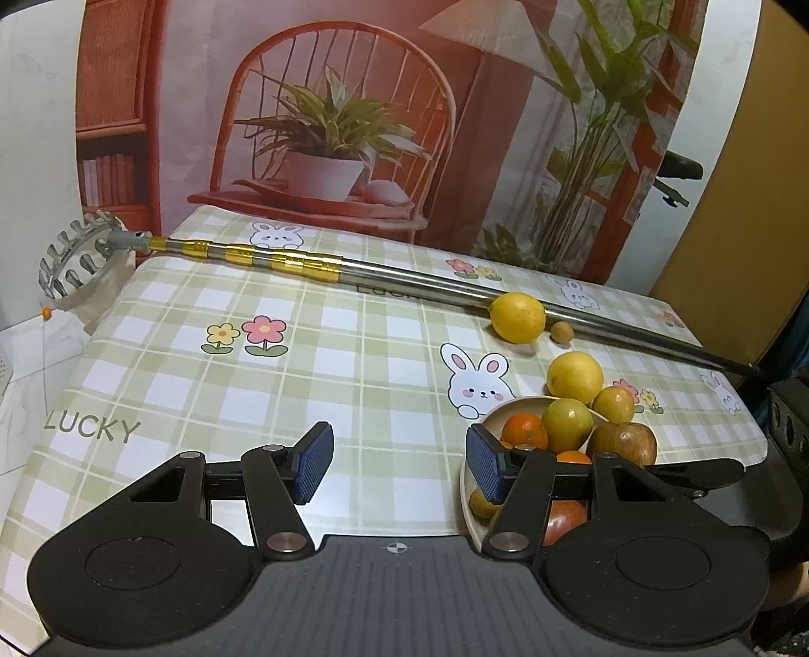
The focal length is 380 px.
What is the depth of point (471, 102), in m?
0.553
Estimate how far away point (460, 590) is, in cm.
4.9
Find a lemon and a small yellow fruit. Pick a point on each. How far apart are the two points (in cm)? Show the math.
Lemon: at (518, 316), depth ≈ 37.8 cm
Small yellow fruit: at (613, 402), depth ≈ 31.5 cm
Gap in the image plane ≈ 11.7 cm
Depth gap = 37.8 - 31.5 = 6.3 cm
Straight-line distance = √(gap in the image plane² + depth gap²) = √(11.7² + 6.3²) = 13.3 cm
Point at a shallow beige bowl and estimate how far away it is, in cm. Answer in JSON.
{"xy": [526, 405], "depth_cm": 30.3}
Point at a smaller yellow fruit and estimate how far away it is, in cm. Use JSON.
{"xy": [560, 331], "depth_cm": 41.9}
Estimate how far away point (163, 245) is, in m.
0.376
